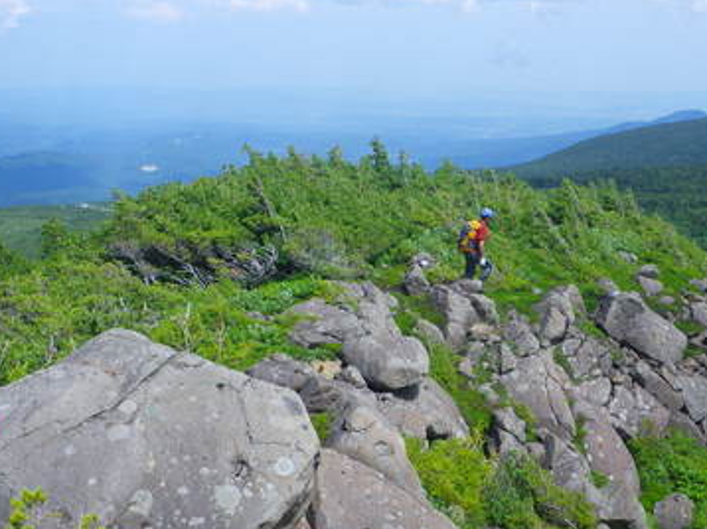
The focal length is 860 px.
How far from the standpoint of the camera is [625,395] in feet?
76.1

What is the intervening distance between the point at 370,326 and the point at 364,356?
209 centimetres

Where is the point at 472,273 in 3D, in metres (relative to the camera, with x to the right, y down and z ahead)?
(3.72, 0.31, 26.82)

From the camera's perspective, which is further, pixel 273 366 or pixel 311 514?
pixel 273 366

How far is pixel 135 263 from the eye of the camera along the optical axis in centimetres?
3113

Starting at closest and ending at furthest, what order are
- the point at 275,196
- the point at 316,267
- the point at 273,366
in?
the point at 273,366, the point at 316,267, the point at 275,196

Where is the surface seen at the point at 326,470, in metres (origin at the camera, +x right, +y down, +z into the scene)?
(-0.39, 3.06, 12.55)

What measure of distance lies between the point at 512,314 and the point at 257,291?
7.34m

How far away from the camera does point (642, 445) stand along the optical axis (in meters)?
21.5

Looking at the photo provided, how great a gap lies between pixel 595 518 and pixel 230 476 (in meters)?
8.75

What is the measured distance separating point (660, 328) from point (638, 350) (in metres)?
1.22

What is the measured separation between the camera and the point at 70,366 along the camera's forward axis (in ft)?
38.3

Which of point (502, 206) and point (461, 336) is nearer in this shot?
point (461, 336)

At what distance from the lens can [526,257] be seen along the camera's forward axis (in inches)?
1273

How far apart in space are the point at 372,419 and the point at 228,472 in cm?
396

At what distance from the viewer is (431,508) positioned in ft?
43.1

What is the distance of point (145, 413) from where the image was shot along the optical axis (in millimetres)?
10885

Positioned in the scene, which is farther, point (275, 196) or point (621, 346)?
point (275, 196)

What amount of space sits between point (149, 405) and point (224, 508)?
1.70m

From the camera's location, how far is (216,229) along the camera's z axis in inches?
1213

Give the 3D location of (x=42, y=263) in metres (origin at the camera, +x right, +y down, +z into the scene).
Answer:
(-10.85, 0.02, 30.39)

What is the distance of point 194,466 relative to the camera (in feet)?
34.5

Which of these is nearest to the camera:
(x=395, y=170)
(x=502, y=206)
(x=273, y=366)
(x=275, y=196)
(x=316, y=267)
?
(x=273, y=366)
